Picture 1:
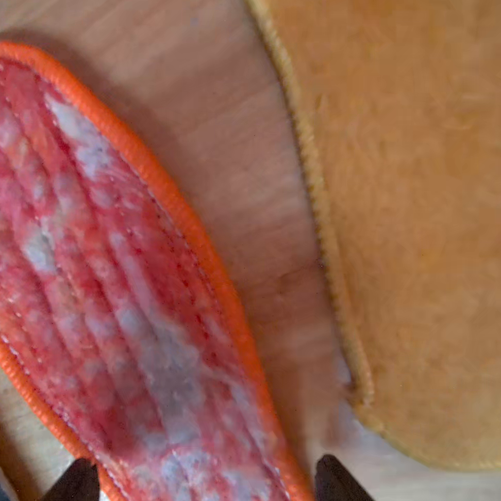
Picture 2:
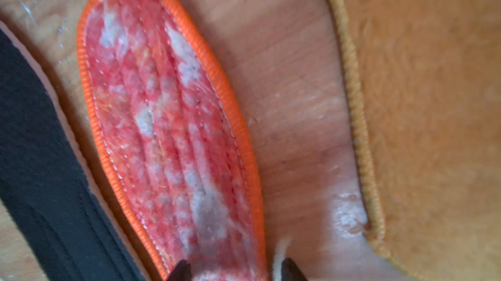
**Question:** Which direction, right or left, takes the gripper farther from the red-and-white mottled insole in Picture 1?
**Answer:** Right

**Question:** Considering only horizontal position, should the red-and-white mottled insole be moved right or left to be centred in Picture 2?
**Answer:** Right

